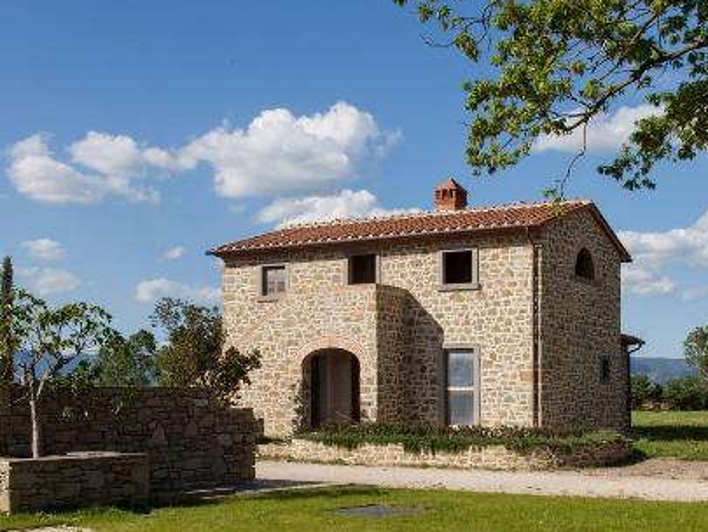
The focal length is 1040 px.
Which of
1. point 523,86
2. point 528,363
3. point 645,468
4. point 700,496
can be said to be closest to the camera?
point 523,86

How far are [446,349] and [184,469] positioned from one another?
359 inches

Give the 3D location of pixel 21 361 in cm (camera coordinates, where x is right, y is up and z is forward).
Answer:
(-475, -137, 1518)

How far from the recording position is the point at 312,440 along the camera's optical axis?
21994 millimetres

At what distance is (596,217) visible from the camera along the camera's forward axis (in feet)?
85.1

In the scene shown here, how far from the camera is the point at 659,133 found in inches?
503

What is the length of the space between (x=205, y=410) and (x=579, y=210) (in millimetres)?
12032

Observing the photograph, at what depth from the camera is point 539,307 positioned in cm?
2298

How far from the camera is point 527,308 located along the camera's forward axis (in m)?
23.0

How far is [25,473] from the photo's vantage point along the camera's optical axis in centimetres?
1314

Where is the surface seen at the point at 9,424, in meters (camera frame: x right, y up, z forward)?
(-4.90, -2.26, 15.11)

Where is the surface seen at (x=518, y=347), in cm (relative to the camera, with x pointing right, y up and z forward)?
(368, -182, 2299)

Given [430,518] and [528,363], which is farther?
[528,363]

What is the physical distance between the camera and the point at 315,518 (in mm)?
12050

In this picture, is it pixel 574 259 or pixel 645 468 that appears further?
pixel 574 259

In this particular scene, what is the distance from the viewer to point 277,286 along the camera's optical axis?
89.0 feet

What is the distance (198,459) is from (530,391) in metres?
8.77

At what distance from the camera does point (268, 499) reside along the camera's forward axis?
1415cm

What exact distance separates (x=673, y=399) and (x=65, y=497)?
3503cm

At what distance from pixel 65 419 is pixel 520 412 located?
10776 mm

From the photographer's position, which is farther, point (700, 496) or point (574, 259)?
point (574, 259)

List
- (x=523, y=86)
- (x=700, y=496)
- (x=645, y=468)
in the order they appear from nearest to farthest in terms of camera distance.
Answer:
(x=523, y=86)
(x=700, y=496)
(x=645, y=468)

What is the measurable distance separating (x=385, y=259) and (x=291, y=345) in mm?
3098
